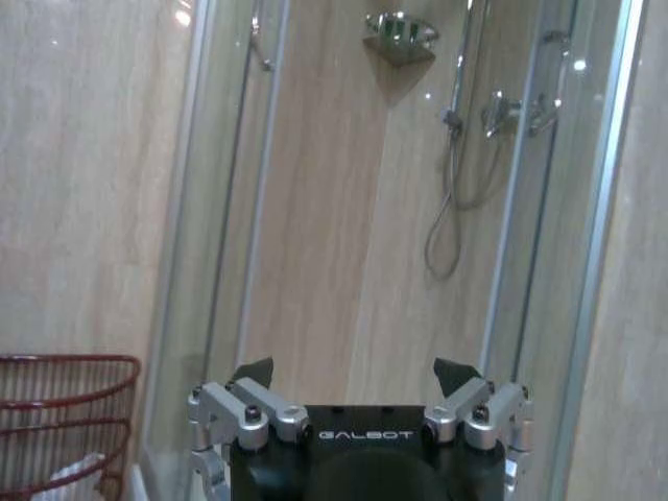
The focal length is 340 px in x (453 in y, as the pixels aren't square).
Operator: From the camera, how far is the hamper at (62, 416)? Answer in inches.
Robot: 35.0
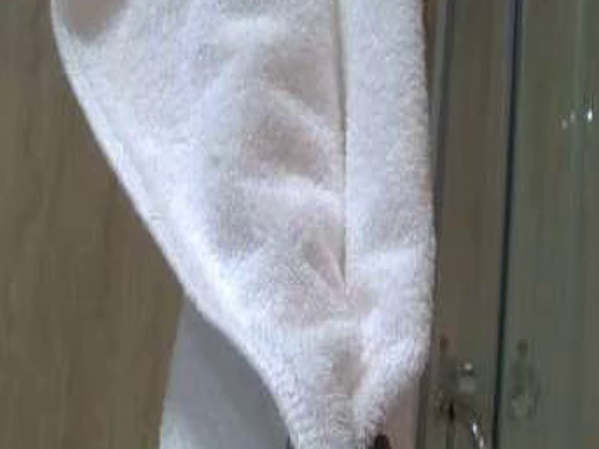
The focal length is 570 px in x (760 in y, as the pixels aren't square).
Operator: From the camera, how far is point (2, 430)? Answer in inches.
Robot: 38.3
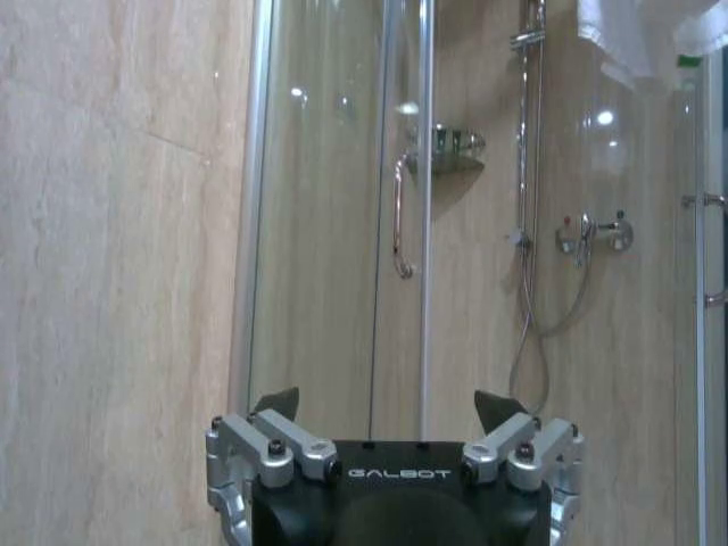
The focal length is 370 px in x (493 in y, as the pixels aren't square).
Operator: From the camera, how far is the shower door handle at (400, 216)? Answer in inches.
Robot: 23.9
